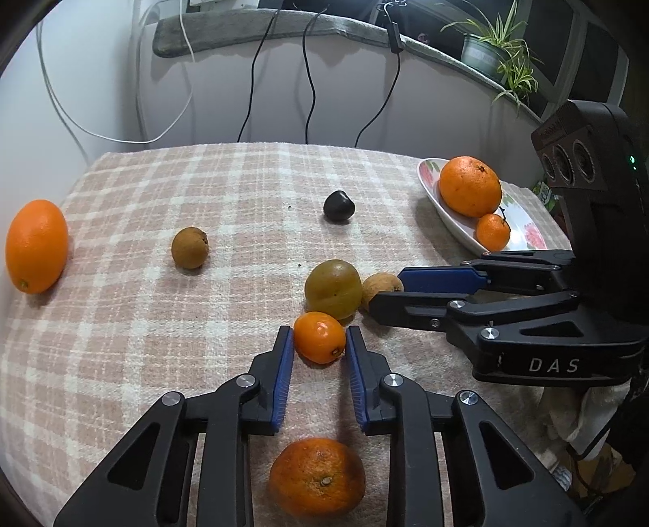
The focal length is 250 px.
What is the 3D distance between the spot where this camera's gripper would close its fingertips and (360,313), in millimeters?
30

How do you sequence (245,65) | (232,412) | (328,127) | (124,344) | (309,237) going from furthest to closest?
(328,127) > (245,65) > (309,237) > (124,344) > (232,412)

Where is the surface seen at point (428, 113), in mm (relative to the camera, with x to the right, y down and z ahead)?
(235, -338, 426)

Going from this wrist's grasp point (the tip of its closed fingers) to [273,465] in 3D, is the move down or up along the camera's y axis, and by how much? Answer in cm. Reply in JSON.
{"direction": "down", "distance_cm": 4.2}

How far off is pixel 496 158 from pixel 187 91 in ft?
2.555

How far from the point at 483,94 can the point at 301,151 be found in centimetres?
49.8

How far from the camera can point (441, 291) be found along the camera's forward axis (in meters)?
0.146

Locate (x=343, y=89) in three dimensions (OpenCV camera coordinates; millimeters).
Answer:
(44, -334, 372)

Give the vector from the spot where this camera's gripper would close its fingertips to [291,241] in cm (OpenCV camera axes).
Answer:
(-1.9, -5.5, 4.3)

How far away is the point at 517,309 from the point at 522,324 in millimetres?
13

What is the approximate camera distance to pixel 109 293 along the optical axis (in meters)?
0.120

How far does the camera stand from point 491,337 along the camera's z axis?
6.5cm

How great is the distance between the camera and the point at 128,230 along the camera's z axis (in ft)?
0.504

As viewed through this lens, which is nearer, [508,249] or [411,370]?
[411,370]

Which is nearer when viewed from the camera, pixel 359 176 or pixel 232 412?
pixel 232 412

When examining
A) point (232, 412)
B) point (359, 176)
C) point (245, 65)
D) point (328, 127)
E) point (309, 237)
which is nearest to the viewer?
point (232, 412)

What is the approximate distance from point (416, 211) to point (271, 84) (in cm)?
34.2

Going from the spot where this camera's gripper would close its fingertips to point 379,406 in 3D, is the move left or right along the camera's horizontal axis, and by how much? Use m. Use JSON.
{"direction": "right", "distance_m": 0.019}

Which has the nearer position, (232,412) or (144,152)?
(232,412)

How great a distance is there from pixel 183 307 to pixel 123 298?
4.5 cm

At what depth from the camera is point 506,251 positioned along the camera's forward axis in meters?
0.139

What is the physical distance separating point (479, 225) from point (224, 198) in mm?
233

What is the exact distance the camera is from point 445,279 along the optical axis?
0.143m

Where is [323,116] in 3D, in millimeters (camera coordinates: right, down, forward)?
(7, -293, 414)

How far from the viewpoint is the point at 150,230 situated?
0.157 metres

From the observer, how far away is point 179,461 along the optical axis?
0.152 ft

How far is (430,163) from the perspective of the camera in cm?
24.5
